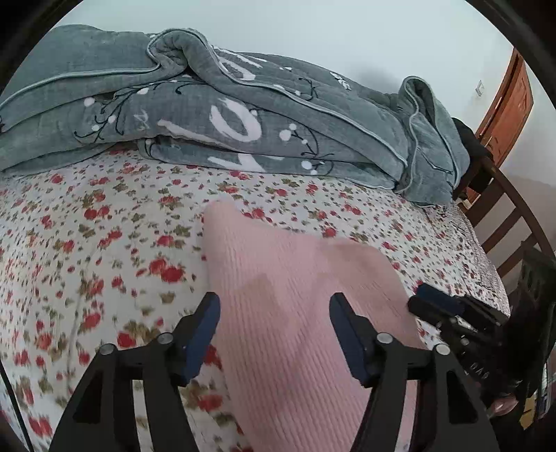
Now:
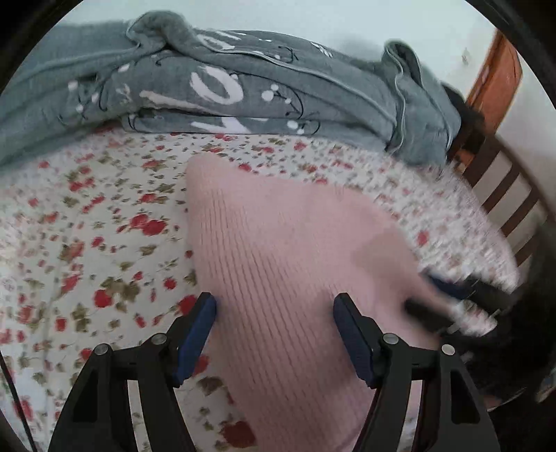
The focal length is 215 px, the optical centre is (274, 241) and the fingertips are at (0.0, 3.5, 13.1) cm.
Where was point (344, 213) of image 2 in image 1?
[349, 267]
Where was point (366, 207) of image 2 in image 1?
[368, 258]
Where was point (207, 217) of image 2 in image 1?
[224, 270]
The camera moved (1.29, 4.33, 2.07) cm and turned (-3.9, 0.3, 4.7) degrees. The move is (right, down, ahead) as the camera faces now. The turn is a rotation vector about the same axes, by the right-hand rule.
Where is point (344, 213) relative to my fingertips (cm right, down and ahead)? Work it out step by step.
Match in image 1: (349, 267)
Lens distortion: too large to triangulate
Estimated depth ~ 20.3 cm
Right of the camera ~ 7.0 cm
Down from the camera ~ -2.8 cm
Offset = (right, down, depth) - fingertips = (7.0, -2.8, 20.3) - (0.0, 3.5, 13.1) = (7.0, -6.3, 7.2) cm
Between the fingers? no
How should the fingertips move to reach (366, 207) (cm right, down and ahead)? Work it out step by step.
Match in image 1: (368, 258)
Lens distortion: too large to triangulate
Estimated depth ~ 22.4 cm
Right of the camera ~ 10.3 cm
Down from the camera ~ -3.9 cm
Offset = (right, down, depth) - fingertips = (10.3, -3.9, 22.4) - (0.0, 3.5, 13.1) = (10.3, -7.4, 9.3) cm
Between the fingers? no
